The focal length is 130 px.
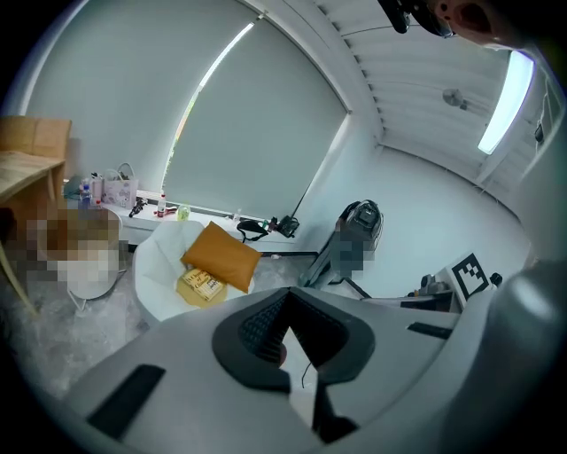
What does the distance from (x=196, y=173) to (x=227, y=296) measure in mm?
1089

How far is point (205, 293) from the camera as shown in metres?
0.735

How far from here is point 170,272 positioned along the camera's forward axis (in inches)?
26.74

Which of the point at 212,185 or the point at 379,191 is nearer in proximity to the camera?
the point at 212,185

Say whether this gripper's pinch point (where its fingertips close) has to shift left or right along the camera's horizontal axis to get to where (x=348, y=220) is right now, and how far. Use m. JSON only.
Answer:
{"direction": "right", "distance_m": 0.693}

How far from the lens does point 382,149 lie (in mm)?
2219

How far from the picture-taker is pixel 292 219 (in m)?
2.104

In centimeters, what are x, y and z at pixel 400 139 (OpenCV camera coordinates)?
(228.0, -173.0, 191.6)

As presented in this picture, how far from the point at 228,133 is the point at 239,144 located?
0.518 feet

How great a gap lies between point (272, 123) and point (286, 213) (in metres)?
1.263

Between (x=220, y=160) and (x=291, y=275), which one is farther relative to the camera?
(x=291, y=275)

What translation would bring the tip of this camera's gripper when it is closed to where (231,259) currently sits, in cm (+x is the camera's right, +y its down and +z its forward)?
(-42.3, 19.9, 83.7)

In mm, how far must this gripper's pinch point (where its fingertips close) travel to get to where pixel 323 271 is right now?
1811

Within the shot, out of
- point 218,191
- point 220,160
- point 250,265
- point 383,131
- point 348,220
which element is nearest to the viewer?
point 250,265

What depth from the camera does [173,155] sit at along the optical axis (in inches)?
33.25

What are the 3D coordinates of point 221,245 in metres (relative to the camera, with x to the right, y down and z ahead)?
(-0.510, 0.150, 0.969)

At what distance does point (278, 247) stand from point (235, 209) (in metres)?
0.910

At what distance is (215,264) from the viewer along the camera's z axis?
34.12 inches

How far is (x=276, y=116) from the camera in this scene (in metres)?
1.197

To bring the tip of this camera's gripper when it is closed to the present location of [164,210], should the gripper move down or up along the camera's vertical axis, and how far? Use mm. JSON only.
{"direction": "up", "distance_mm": 181}

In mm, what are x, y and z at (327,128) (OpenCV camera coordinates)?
(594, -1443, 1673)

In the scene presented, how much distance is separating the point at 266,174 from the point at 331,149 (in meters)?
1.218

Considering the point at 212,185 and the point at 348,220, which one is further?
the point at 348,220

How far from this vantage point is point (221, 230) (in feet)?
3.456

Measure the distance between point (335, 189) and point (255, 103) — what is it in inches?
68.60

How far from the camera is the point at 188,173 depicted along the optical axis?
999 mm

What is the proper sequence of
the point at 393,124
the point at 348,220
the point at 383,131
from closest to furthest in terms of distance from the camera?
1. the point at 348,220
2. the point at 393,124
3. the point at 383,131
